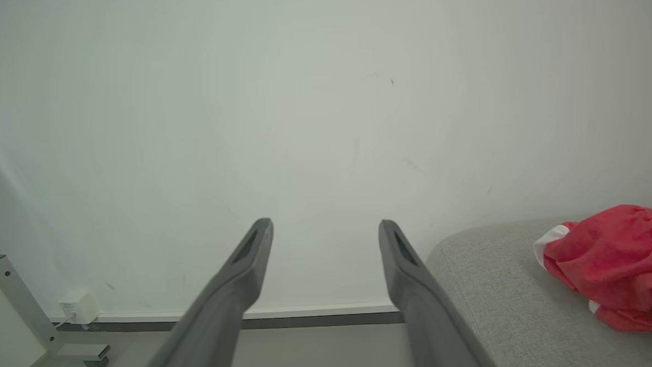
The seat at column 490, row 289 has a depth from the camera of 0.319 m.
Pixel column 560, row 304 has a depth from the camera of 0.259 m.
Pixel column 164, row 224 has a depth from the camera of 0.686 m.
Pixel column 42, row 205 has a depth from the camera of 0.721 m.
